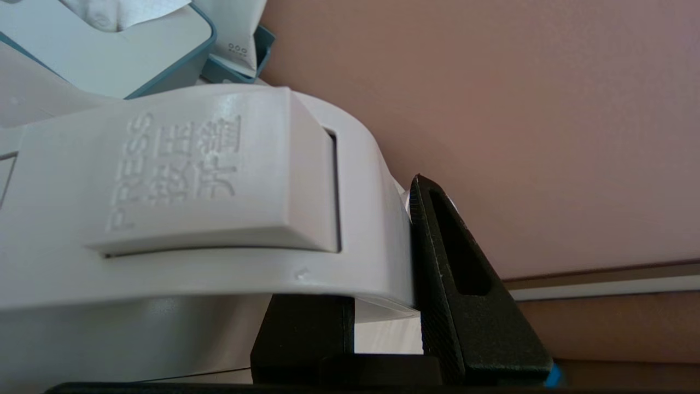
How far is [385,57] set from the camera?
1.135ft

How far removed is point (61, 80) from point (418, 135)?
0.340m

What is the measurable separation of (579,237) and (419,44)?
0.415 m

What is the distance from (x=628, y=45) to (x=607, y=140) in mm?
117

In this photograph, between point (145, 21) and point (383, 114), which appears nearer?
point (145, 21)

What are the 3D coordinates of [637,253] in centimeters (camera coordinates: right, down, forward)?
(44.8, 8.5, 54.6)

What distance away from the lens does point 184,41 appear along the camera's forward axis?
0.848 feet

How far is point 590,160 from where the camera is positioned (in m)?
0.400

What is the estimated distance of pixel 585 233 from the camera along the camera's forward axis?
530 millimetres

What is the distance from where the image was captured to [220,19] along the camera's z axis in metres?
0.305

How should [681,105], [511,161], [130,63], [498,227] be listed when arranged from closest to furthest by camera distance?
1. [130,63]
2. [681,105]
3. [511,161]
4. [498,227]

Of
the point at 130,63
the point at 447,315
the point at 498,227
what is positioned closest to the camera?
the point at 447,315

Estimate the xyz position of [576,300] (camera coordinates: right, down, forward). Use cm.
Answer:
(43.2, 19.5, 67.0)

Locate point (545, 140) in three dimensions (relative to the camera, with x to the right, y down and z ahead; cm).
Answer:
(21.6, -6.5, 39.0)

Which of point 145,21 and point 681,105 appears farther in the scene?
point 681,105

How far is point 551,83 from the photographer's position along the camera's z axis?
0.328 metres

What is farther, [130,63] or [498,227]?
[498,227]

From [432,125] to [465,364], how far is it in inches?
14.77

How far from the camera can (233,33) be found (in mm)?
313

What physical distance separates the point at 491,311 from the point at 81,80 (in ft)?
0.834

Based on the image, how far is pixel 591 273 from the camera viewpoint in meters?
0.628

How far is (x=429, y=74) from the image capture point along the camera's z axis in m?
0.351

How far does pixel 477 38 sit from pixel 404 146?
0.557 feet
